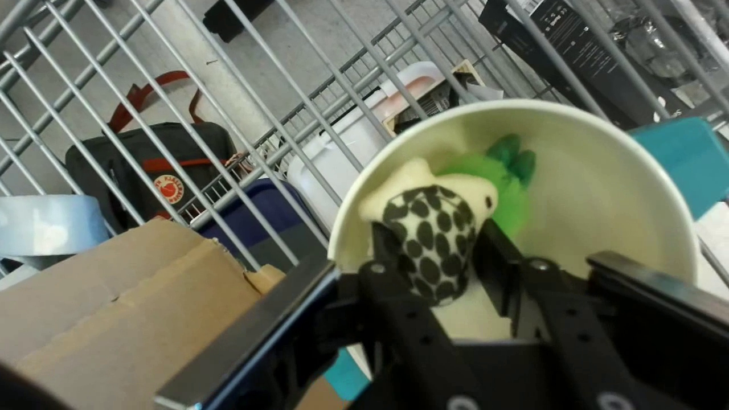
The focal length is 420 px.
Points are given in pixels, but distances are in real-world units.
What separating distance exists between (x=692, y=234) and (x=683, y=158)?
0.024 meters

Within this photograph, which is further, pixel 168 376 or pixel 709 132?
pixel 168 376

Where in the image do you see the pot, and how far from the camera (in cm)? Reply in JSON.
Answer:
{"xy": [581, 196], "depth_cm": 16.0}

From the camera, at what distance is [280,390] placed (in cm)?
8.6

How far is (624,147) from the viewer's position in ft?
0.427

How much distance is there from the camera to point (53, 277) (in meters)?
0.176

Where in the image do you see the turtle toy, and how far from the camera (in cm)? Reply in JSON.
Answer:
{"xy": [429, 236], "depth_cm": 14.1}

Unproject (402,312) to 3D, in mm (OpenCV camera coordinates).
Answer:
(9, 25, 100)

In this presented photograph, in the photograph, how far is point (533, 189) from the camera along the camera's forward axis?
0.170 m

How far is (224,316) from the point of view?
20.6 cm

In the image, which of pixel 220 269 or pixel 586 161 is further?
pixel 220 269

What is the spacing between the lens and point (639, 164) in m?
0.131

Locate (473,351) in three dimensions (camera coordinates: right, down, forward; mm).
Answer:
(23, 31, 89)

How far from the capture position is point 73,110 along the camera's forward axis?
3.621 feet

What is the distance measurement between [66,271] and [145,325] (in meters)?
0.041

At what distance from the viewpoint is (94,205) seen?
228 millimetres

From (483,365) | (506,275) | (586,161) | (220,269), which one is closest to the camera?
(483,365)

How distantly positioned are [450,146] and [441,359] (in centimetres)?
9.6

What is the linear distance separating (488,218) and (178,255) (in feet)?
0.500
